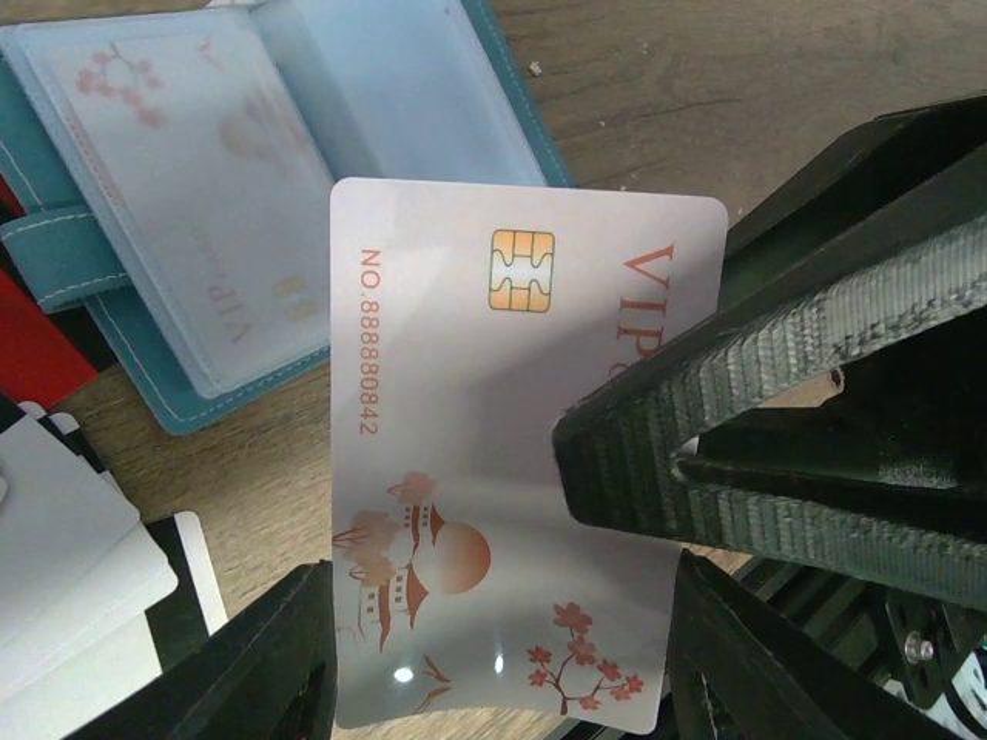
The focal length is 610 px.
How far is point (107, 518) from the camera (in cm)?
15.1
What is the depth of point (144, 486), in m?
0.158
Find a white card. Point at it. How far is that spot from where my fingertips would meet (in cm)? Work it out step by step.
Where the fingertips would meet: at (503, 595), depth: about 9.5 cm
White card: at (488, 304), depth: about 8.5 cm
Forward = object depth - fingertip depth = 8.5 - 9.5 = -1.0 cm
Right of the fingertips: about -0.2 cm
Down from the fingertips: about -4.5 cm
Straight-line distance = sqrt(forward^2 + right^2 + down^2) = sqrt((-1.0)^2 + (-0.2)^2 + (-4.5)^2) = 4.6 cm
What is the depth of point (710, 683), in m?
0.079
